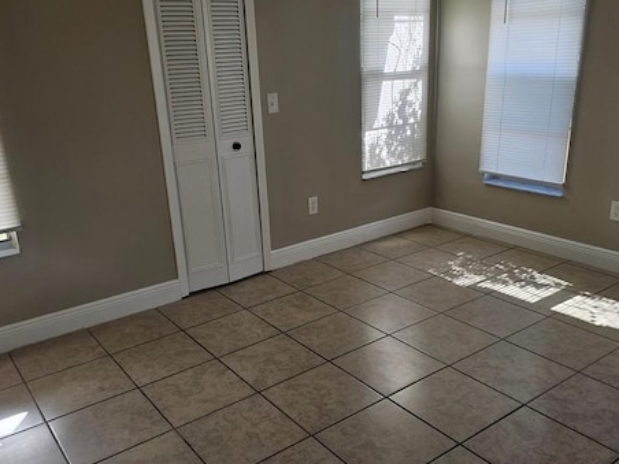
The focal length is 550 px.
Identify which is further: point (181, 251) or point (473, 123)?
point (473, 123)

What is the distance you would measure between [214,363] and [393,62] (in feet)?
8.36

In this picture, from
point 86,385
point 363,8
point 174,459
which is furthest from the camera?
point 363,8

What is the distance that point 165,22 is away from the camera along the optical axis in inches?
118

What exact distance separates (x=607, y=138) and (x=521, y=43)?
0.86 m

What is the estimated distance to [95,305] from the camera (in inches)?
122

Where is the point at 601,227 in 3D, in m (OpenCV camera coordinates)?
(1.90, -0.03, 3.56)

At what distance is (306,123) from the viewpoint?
3724 mm

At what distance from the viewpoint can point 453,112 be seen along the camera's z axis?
4257 millimetres

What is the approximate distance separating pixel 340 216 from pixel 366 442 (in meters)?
2.21

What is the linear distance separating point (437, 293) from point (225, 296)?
51.7 inches

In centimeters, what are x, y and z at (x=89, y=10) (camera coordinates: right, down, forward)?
(-109, -110, 277)

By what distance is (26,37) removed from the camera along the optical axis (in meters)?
2.63

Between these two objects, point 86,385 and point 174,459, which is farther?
point 86,385

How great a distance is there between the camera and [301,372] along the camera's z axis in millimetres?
2574

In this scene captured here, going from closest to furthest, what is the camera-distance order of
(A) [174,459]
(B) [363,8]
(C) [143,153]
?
(A) [174,459] → (C) [143,153] → (B) [363,8]

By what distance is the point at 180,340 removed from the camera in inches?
115

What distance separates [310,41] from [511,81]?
1.41 meters

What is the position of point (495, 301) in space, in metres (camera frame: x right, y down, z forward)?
(1.08, 0.41, 3.20)

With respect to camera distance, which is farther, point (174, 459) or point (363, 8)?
point (363, 8)

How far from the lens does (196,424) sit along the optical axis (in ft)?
7.36

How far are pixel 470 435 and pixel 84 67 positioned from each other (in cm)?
249

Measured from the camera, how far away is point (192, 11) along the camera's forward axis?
3.07m
